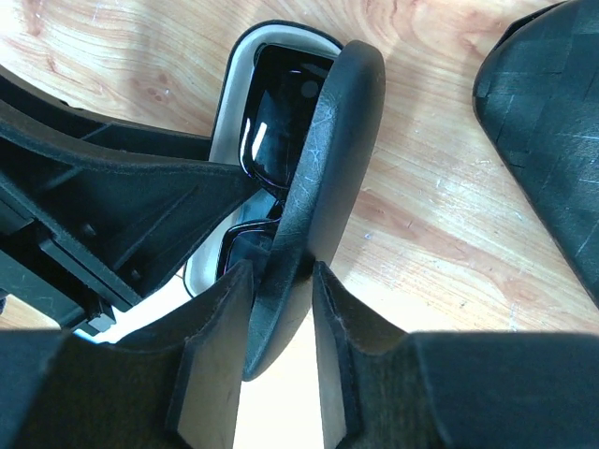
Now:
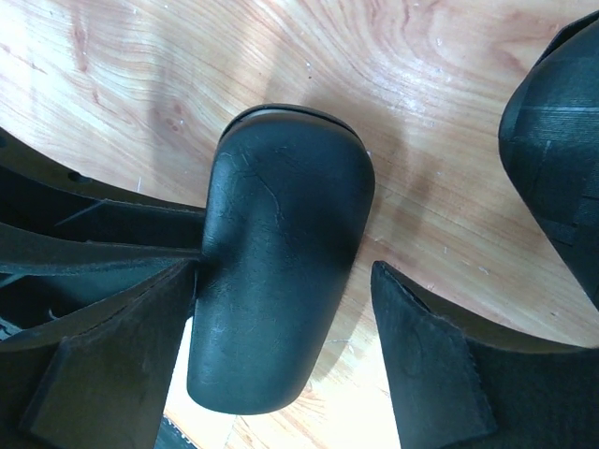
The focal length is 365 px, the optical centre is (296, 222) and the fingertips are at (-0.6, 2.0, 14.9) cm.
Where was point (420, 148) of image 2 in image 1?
[402, 112]
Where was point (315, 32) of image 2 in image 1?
[316, 14]
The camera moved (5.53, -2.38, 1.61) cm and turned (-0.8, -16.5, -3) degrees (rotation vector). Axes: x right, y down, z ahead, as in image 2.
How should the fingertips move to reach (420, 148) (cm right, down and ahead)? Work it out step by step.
In image 1: (402, 112)
Lens distortion: small
Without the rotation = (402, 112) rotated by (0.8, 16.5, 3) degrees = (538, 100)
Parallax in x = 538 - 420 = 118 px
Pixels from centre = 538 - 296 = 242 px
Depth = (focal length × move right - pixels from centre × move ahead) / parallax = (365 × 5.53 - 242 × 1.61) / 118 = (2018.45 - 389.62) / 118 = 1628.83 / 118 = 13.8 cm
Right of the camera = (x - centre x) × depth / focal length = (420 - 296) × 13.8 / 365 = 4.7 cm
Down from the camera = (y - centre y) × depth / focal length = (148 - 222) × 13.8 / 365 = -2.8 cm
From the fingertips = (right, down, depth) - fingertips = (4.7, -2.8, 13.8) - (-0.6, 2.0, 14.9) = (5.3, -4.8, -1.1) cm
Between the fingers? no
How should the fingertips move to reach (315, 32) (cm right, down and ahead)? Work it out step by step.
In image 1: (316, 14)
Lens distortion: small
Without the rotation = (316, 14) rotated by (0.8, 16.5, 3) degrees = (439, -2)
Parallax in x = 439 - 315 = 124 px
Pixels from centre = 439 - 296 = 143 px
Depth = (focal length × move right - pixels from centre × move ahead) / parallax = (365 × 5.53 - 143 × 1.61) / 124 = (2018.45 - 230.23) / 124 = 1788.22 / 124 = 14.4 cm
Right of the camera = (x - centre x) × depth / focal length = (315 - 296) × 14.4 / 365 = 0.7 cm
Down from the camera = (y - centre y) × depth / focal length = (32 - 222) × 14.4 / 365 = -7.5 cm
From the fingertips = (right, down, depth) - fingertips = (0.7, -7.5, 14.4) - (-0.6, 2.0, 14.9) = (1.3, -9.5, -0.5) cm
Between the fingers? no
